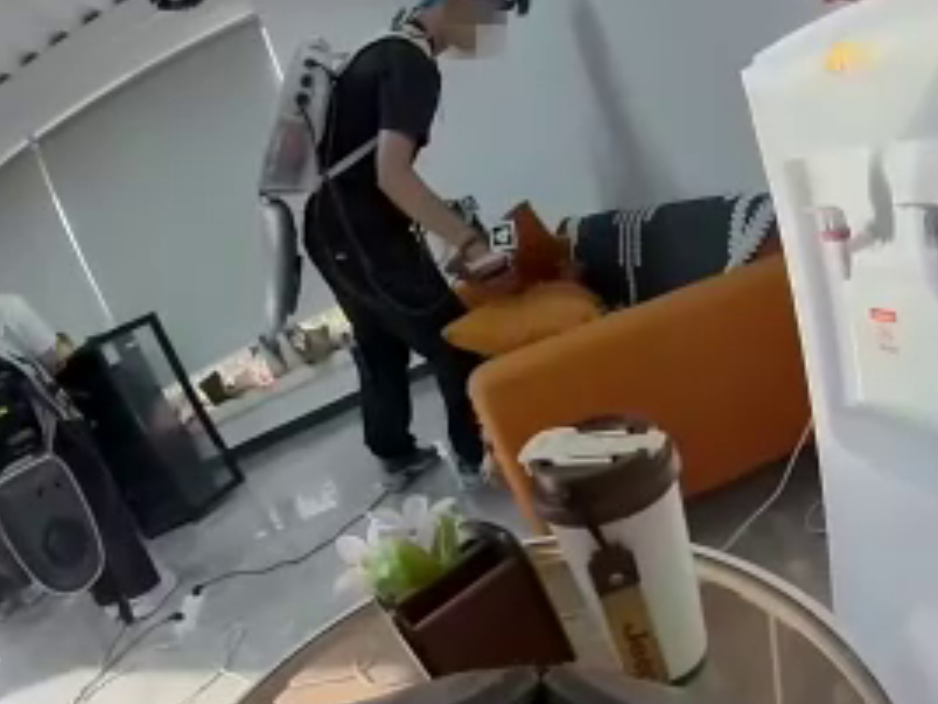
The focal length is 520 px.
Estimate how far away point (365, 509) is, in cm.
191.8
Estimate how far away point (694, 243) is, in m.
1.187
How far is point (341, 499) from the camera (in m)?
2.069
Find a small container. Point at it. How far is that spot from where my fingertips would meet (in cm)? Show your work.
Where the fingertips would meet: pixel (517, 668), depth ≈ 10.7 cm
Small container: pixel (603, 481), depth ≈ 27.6 cm
Forward = object depth - fingertip depth = 27.6 - 10.7 = 16.9 cm
Right of the fingertips ≈ 3.5 cm
Down from the fingertips ≈ -2.1 cm
Total distance = √(forward² + right² + down²) = √(16.9² + 3.5² + (-2.1)²) = 17.4 cm
